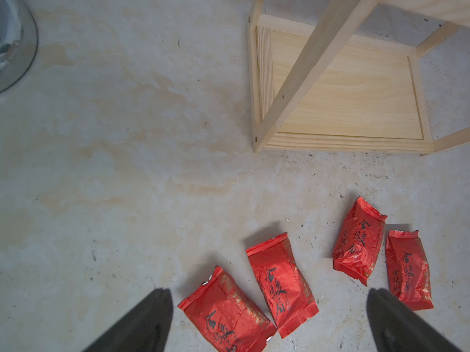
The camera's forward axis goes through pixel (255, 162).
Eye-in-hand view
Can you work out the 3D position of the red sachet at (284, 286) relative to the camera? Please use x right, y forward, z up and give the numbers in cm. 2.4, 24.2, -11.9
